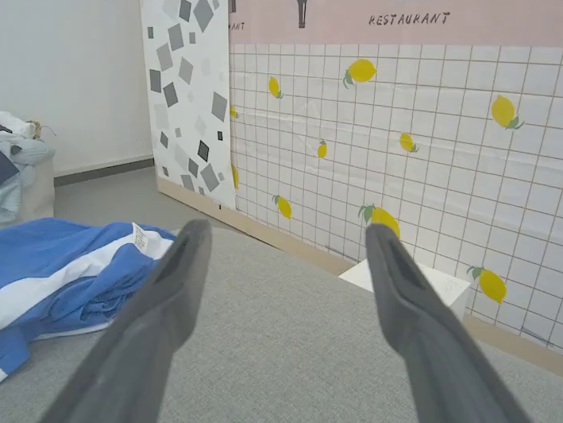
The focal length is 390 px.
From the camera's point of view, is the spot at (224, 54) or the spot at (51, 153) farther away? Use a full sentence.
Answer: Given the spot at (51, 153) and the spot at (224, 54), the farther one from the lens is the spot at (51, 153).
delta depth the spot at (230, 60) vs the spot at (395, 385) in millimetres? Use a full sentence.
Answer: Depth-wise, the spot at (230, 60) exceeds the spot at (395, 385) by 878mm.
Need depth of the spot at (479, 72) from the camera. (Unit: millimetres) Use a full sentence.
Answer: The range from the camera to the spot at (479, 72) is 724mm.
The spot at (318, 153) vs the spot at (339, 307), which is nearer the lens? Use a full sentence.
Answer: Weighing the spot at (318, 153) against the spot at (339, 307) for camera distance, the nearer is the spot at (339, 307).
